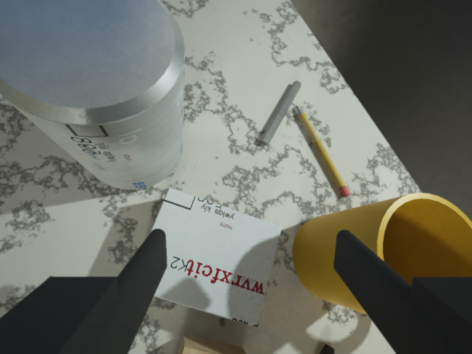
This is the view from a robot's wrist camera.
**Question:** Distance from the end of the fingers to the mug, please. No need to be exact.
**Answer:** That's about 12 cm.

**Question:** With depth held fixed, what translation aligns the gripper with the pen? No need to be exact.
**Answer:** Roughly 8 cm to the right and 3 cm up.

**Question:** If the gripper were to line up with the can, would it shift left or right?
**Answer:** Should be left.

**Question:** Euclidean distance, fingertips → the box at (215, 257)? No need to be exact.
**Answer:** Approximately 5 cm.

